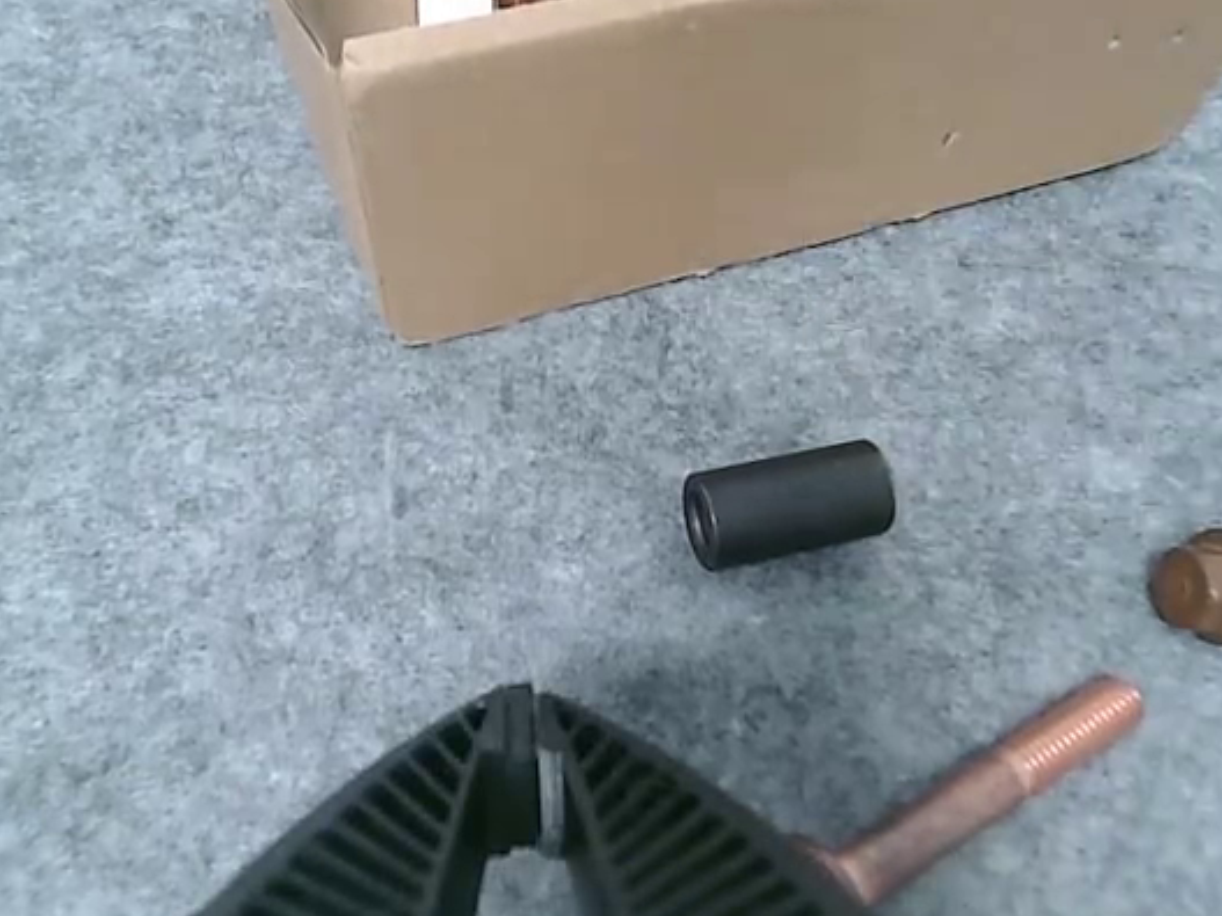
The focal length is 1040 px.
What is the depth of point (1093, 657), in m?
0.189
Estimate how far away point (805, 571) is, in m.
0.194
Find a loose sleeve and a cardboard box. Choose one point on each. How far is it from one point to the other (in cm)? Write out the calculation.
Loose sleeve: pixel (791, 506), depth ≈ 18.2 cm
Cardboard box: pixel (791, 117), depth ≈ 19.1 cm
Difference in the image plane ≈ 7.1 cm
Depth difference = 19.1 - 18.2 = 0.9 cm
Distance = √(difference in the image plane² + depth difference²) = √(7.1² + 0.9²) = 7.2 cm
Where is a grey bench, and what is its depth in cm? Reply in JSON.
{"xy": [140, 444], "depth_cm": 19.9}
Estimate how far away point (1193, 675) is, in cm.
18.8
